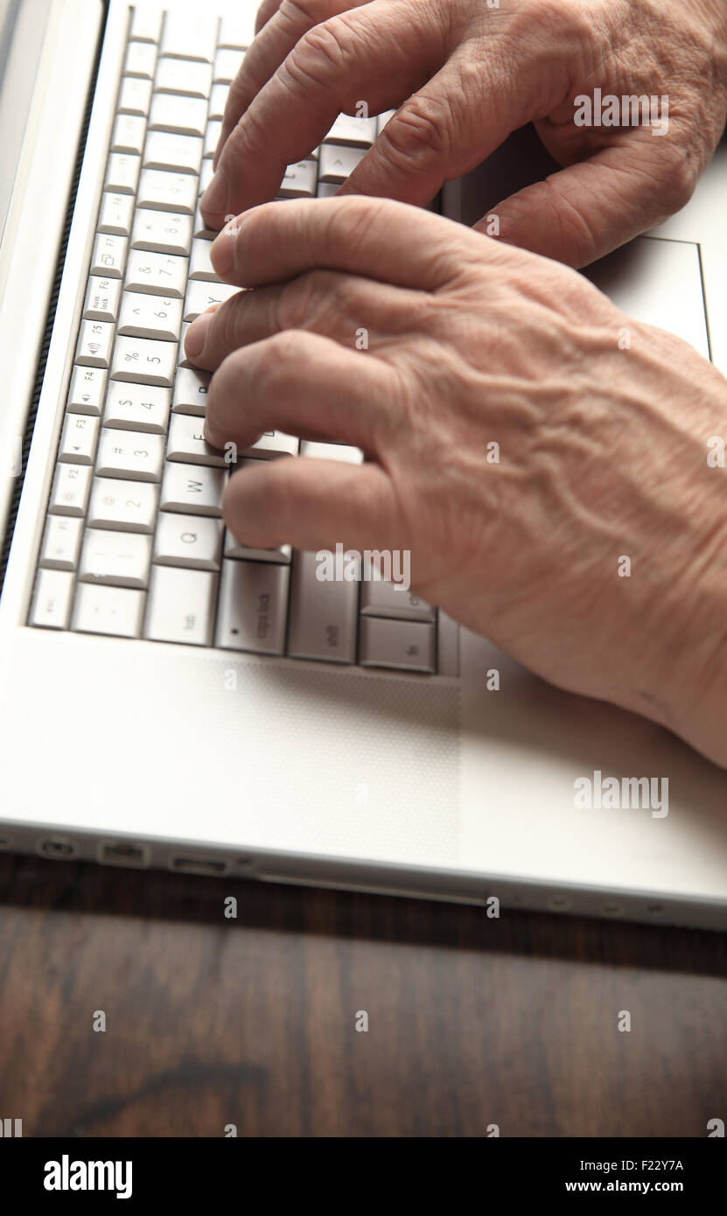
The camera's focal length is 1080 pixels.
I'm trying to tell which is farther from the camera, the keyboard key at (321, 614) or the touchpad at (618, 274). The touchpad
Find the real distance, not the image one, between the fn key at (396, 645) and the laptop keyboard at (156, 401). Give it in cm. 10.2 centimetres
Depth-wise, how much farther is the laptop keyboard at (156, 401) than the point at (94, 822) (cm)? 4.8 centimetres
